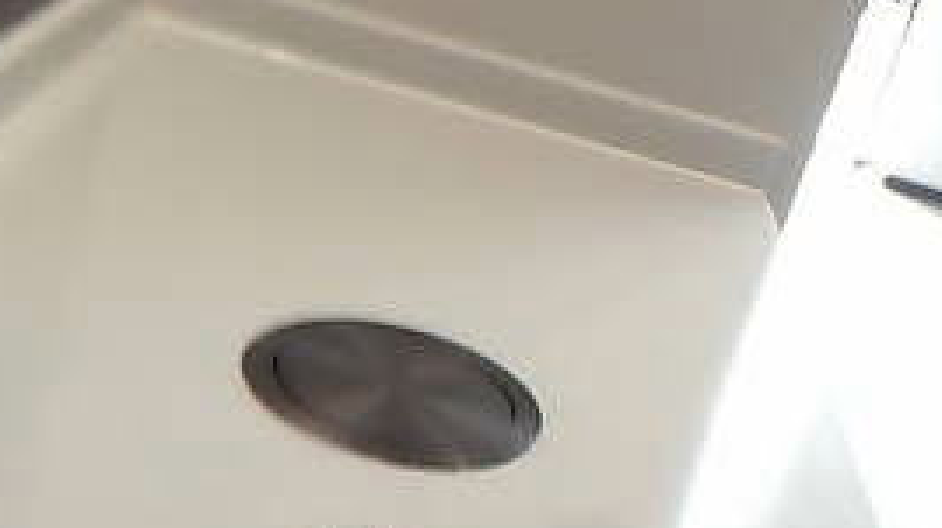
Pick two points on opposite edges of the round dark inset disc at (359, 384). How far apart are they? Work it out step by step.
Real size ≈ 16.5 cm
Edges: (243, 356), (538, 429)
Apparent size = √((538 − 243)² + (429 − 356)²) = 304 px
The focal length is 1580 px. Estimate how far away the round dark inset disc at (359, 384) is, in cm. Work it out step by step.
Depth = focal length × real size ÷ apparent size = 1580 × 16.5 ÷ 304 = 85.8 cm
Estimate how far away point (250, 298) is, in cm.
92.9
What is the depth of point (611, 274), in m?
1.14
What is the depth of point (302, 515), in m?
0.74
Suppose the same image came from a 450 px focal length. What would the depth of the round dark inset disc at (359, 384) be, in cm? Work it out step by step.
Depth = focal length × real size ÷ apparent size = 450 × 16.5 ÷ 304 = 24.4 cm
